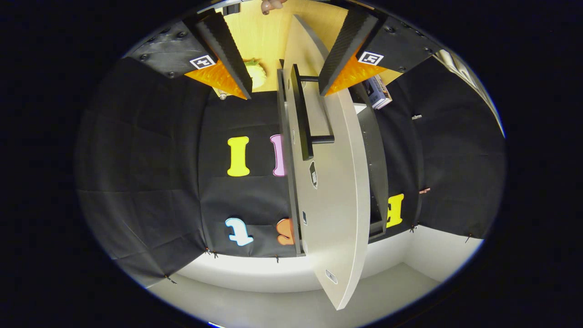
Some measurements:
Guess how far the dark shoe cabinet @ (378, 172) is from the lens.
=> 50.2 cm
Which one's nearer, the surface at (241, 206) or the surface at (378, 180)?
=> The surface at (378, 180)
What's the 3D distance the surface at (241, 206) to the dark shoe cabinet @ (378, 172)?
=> 81.9 cm
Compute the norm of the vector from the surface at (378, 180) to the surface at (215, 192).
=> 95.6 cm
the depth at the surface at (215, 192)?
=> 91.7 cm
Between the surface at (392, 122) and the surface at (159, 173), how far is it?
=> 160.2 cm
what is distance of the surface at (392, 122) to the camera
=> 87.1 cm
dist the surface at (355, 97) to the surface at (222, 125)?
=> 87.3 cm
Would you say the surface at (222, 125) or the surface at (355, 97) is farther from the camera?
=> The surface at (222, 125)
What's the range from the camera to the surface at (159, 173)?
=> 63.2 cm
